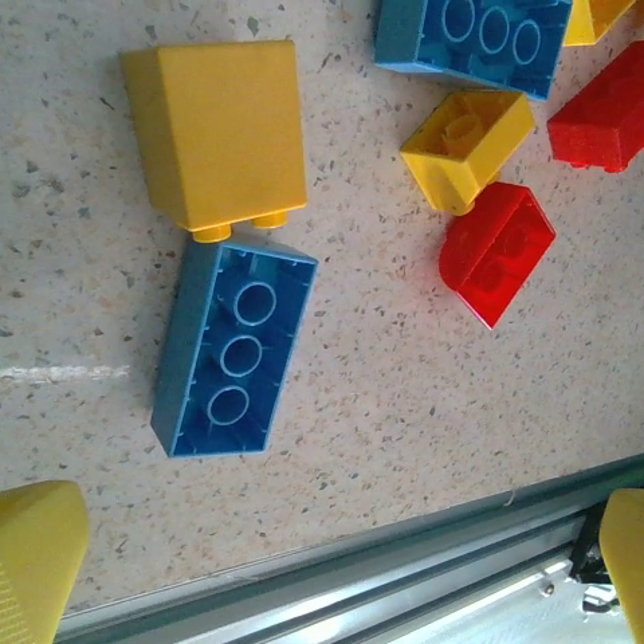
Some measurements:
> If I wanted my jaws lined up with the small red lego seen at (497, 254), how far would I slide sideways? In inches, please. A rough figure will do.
right 2 in
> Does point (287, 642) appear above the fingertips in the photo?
no
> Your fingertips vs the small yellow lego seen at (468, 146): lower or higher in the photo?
lower
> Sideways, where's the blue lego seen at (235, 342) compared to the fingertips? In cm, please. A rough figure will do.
left 3 cm
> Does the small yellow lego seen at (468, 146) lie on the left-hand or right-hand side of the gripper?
right
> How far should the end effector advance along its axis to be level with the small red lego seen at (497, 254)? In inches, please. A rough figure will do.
5 in
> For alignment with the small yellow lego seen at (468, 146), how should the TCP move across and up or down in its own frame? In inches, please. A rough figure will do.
right 2 in, up 2 in
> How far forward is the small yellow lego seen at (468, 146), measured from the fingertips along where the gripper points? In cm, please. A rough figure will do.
11 cm
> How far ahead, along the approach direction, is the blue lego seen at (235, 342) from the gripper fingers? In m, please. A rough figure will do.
0.07 m
